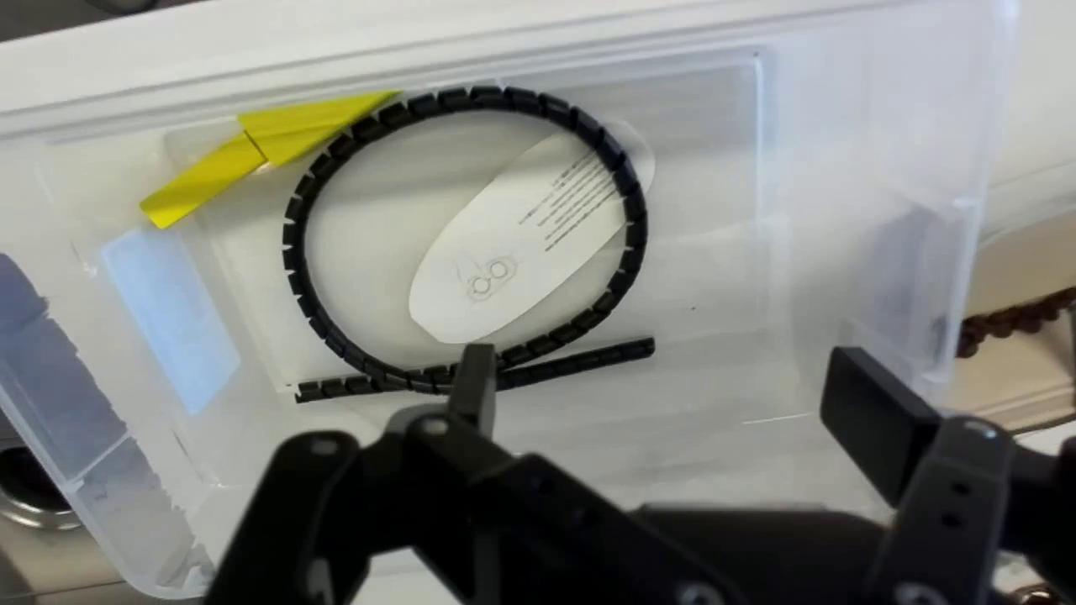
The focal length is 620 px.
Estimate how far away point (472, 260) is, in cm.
31.2
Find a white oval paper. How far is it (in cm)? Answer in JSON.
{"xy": [512, 244], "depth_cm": 30.8}
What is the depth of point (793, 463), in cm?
38.1
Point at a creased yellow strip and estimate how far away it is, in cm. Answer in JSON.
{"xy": [307, 127], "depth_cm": 25.3}
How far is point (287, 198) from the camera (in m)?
0.300
